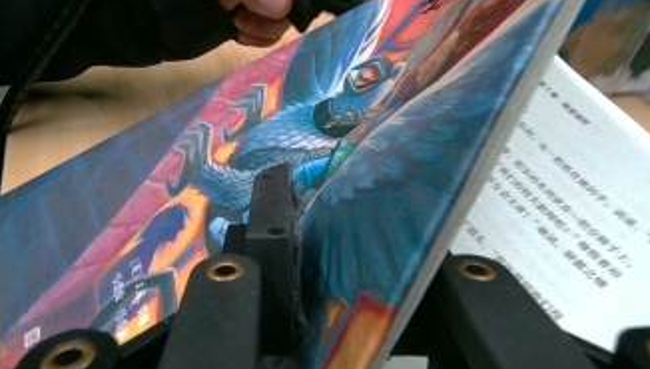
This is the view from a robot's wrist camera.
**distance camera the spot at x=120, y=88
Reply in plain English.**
14.1 inches, roughly.

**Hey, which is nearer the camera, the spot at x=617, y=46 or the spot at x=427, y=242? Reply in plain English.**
The spot at x=427, y=242 is closer to the camera.

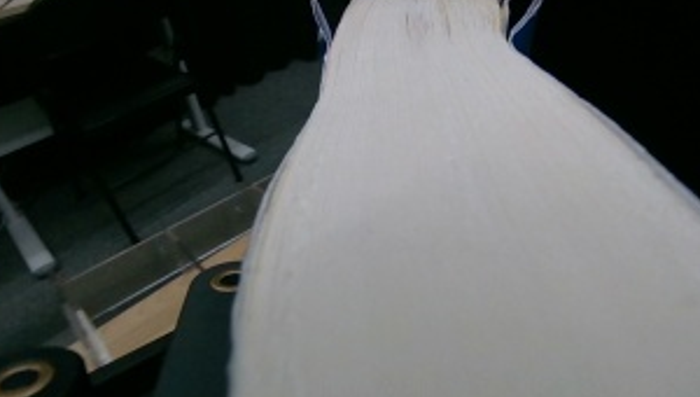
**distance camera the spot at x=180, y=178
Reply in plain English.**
76.6 inches, roughly.

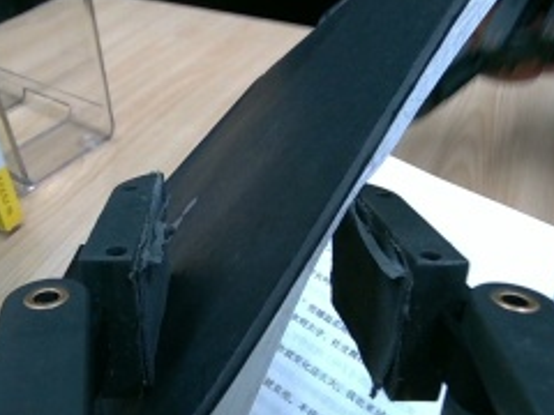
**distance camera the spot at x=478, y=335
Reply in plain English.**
2.8 inches, roughly.

